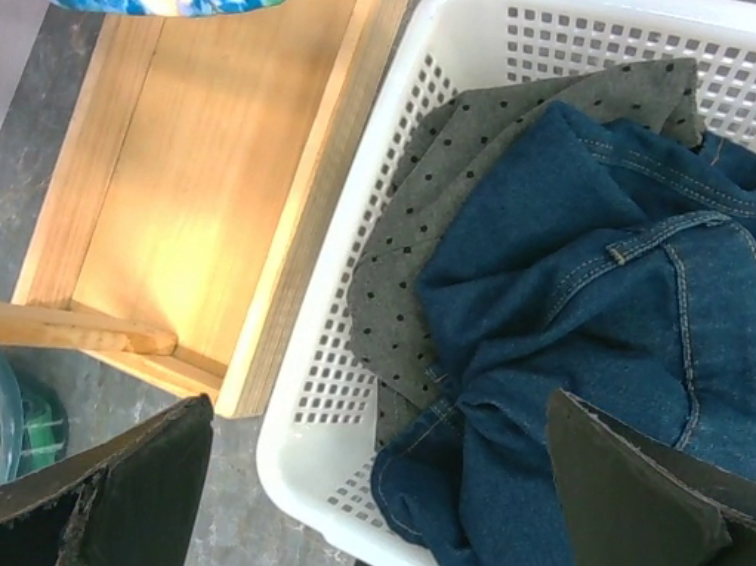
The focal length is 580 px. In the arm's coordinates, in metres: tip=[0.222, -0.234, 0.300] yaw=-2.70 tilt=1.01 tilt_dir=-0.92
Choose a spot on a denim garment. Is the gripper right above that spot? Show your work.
Denim garment: at (598, 271)
Spot straight below the gripper: (474, 398)
Gap right in the image: about 0.062 m
Gap up in the image: about 0.060 m
Image right, in the arm's axes = (cos(yaw), sin(yaw)) = (cos(-2.70), sin(-2.70)) = (-0.904, -0.427)
Image up, in the arm's axes = (-sin(yaw), cos(yaw)) = (0.427, -0.904)
Move = gap right * image right + gap up * image up = 0.062 * (-0.904, -0.427) + 0.060 * (0.427, -0.904) = (-0.030, -0.081) m
Goal = tip + move = (0.222, -0.234) + (-0.030, -0.081) = (0.192, -0.315) m
Length of the move = sqrt((-0.030)^2 + (-0.081)^2) = 0.086 m
Lined up (within 0.02 m)? 0.086 >= 0.02, so no
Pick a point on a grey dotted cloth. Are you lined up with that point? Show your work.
Grey dotted cloth: at (456, 145)
Spot straight below the gripper: (474, 398)
Gap right in the image: about -0.011 m
Gap up in the image: about 0.146 m
Image right, in the arm's axes = (cos(yaw), sin(yaw)) = (cos(-2.70), sin(-2.70)) = (-0.904, -0.427)
Image up, in the arm's axes = (-sin(yaw), cos(yaw)) = (0.427, -0.904)
Move = gap right * image right + gap up * image up = -0.011 * (-0.904, -0.427) + 0.146 * (0.427, -0.904) = (0.072, -0.127) m
Goal = tip + move = (0.222, -0.234) + (0.072, -0.127) = (0.294, -0.361) m
Length of the move = sqrt(0.072^2 + (-0.127)^2) = 0.146 m
Lined up (within 0.02 m)? 0.146 >= 0.02, so no
